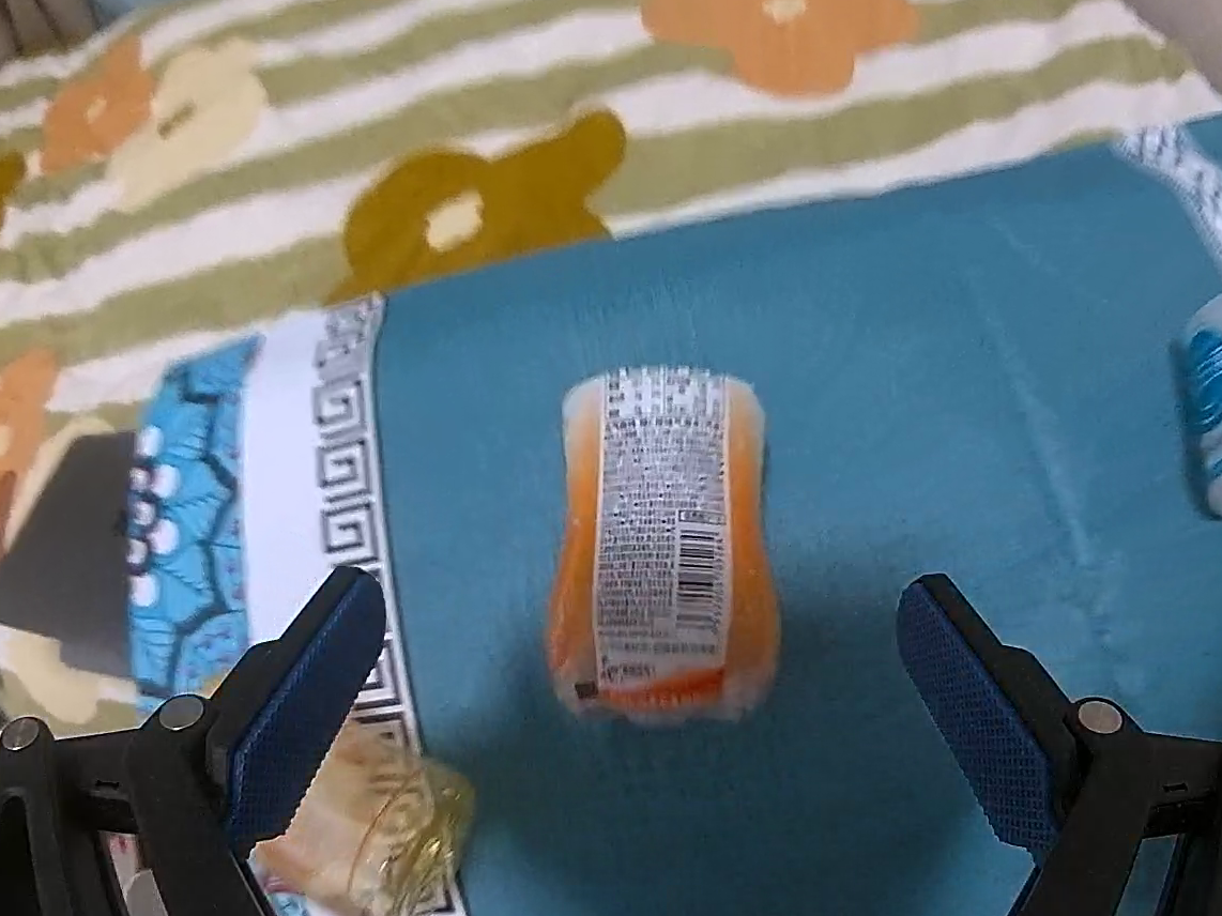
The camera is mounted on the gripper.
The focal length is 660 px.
Checking the striped flowered blanket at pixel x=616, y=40 against the white printed label at pixel x=663, y=576, the one with less depth is the white printed label.
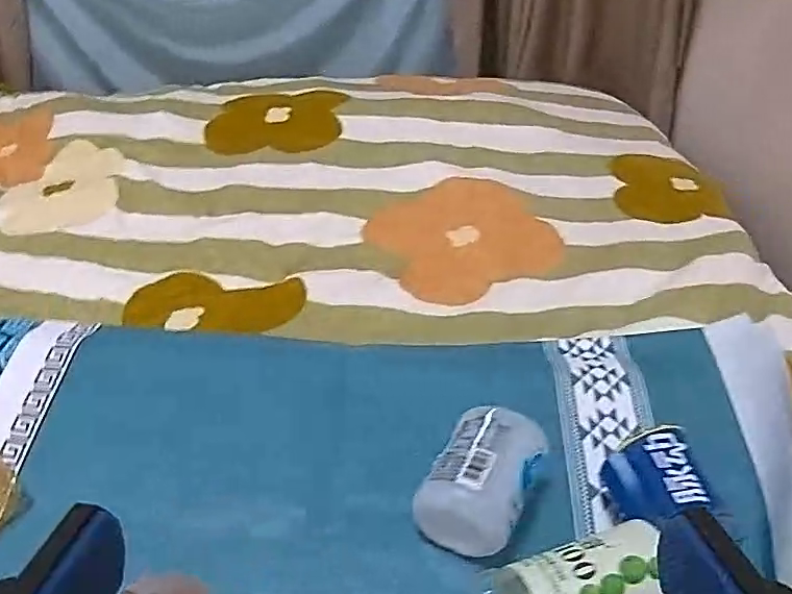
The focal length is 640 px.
Checking the flowered striped blanket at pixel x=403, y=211 against the bottle at pixel x=467, y=506, the one with less depth is the bottle.
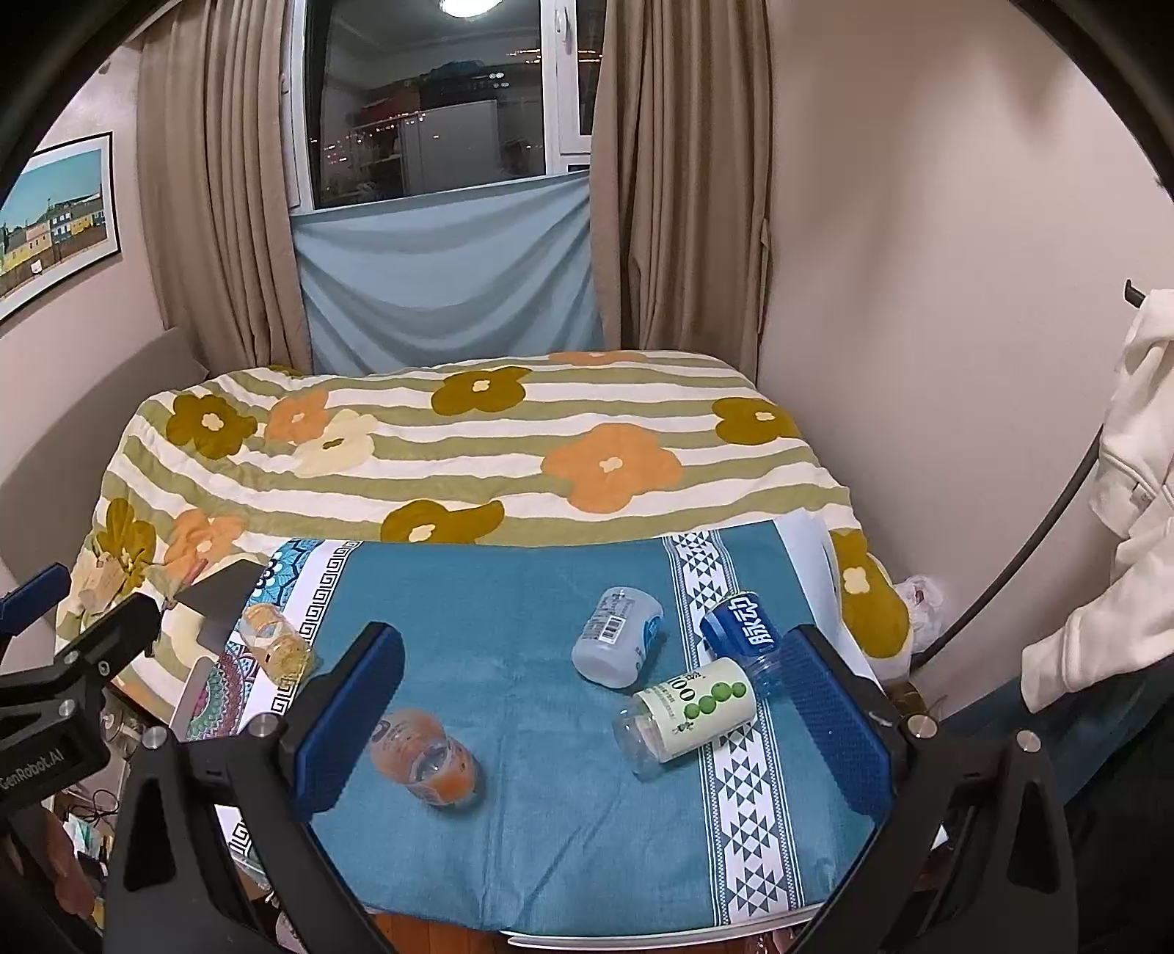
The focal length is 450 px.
Checking the bottle at pixel x=609, y=654 against the flowered striped blanket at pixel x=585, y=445, the one with less depth is the bottle.
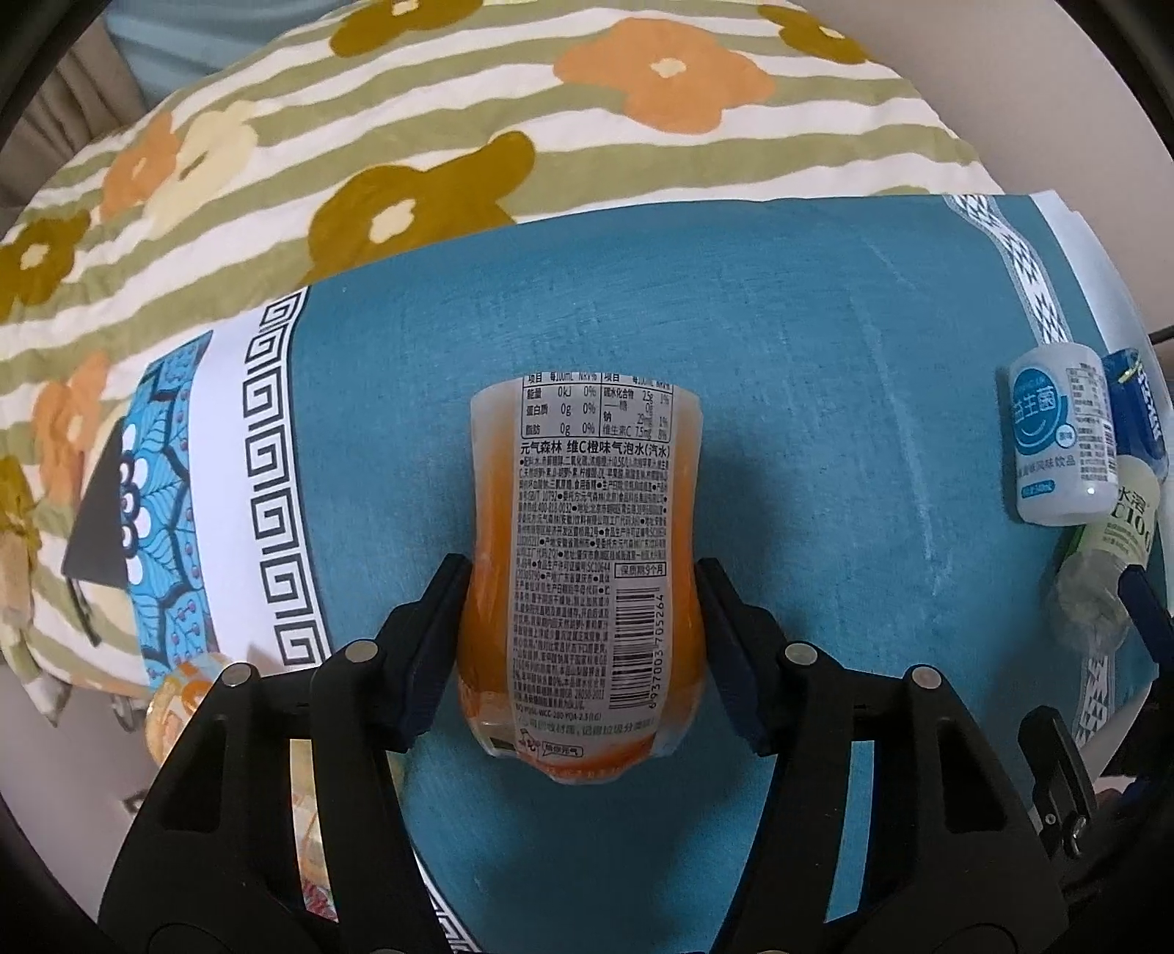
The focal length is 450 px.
Checking the white printed label at pixel x=588, y=650 against the striped flowered blanket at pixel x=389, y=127, the one with less depth is the white printed label.
